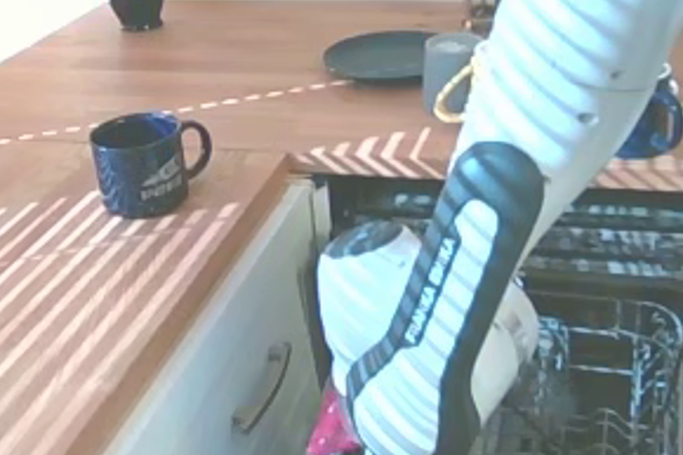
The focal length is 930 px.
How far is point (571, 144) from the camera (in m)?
0.595
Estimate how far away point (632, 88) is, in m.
0.597
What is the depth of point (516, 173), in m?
0.591
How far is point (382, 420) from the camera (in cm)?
66.0
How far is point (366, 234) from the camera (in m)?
0.769
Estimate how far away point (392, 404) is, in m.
0.651
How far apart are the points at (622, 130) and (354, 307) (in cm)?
25.8
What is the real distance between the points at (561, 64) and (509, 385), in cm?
24.1
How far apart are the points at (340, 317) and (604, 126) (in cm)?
27.3
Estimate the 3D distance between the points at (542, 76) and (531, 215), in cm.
8.9
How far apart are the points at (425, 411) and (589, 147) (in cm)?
21.2
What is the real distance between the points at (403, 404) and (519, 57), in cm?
25.0
